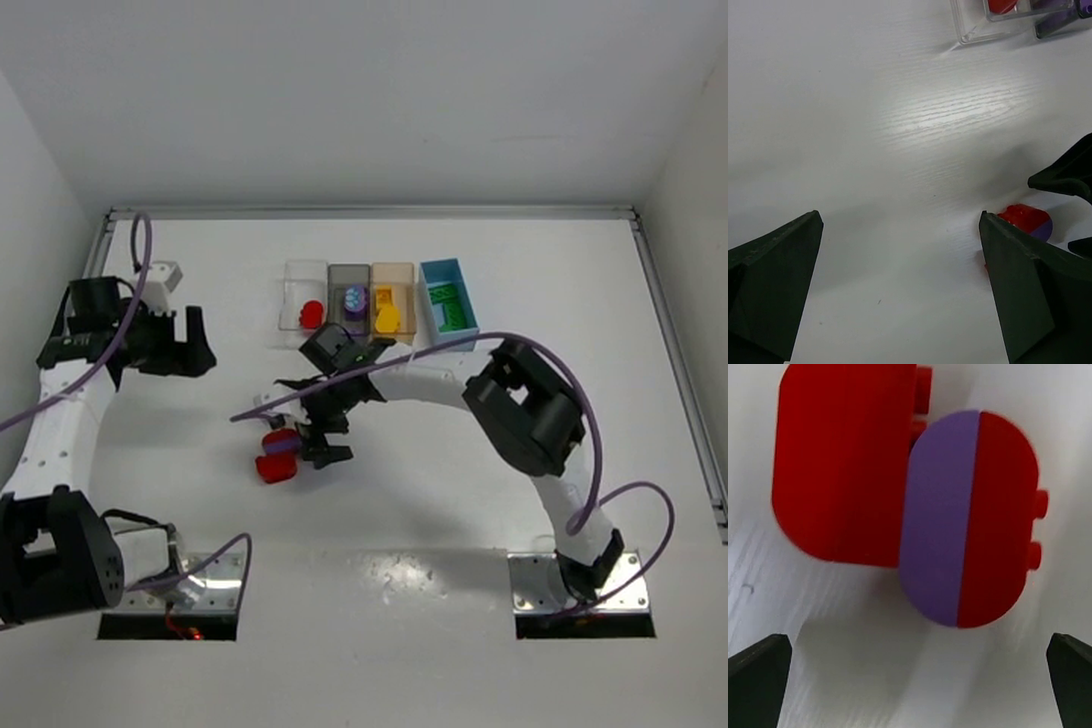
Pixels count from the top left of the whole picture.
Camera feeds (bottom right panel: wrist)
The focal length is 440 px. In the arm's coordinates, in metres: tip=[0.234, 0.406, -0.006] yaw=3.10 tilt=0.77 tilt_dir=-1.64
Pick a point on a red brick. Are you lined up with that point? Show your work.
Red brick: at (846, 449)
Where the gripper would land, going straight down: (916, 643)
Offset right in the picture ≈ -0.020 m
Offset up in the picture ≈ 0.062 m
Picture right, in the arm's axes = (cos(yaw), sin(yaw)) = (cos(3.10), sin(3.10)) = (-0.999, 0.042)
Picture up, in the arm's axes = (-sin(yaw), cos(yaw)) = (-0.042, -0.999)
Move = offset right * picture right + offset up * picture up = -0.020 * (-0.999, 0.042) + 0.062 * (-0.042, -0.999) = (0.017, -0.063) m
Goal = tip + move = (0.234, 0.406) + (0.017, -0.063) = (0.251, 0.343) m
Length of the move = sqrt(0.017^2 + (-0.063)^2) = 0.065 m
Lined up (within 0.02 m)? 0.065 >= 0.02, so no
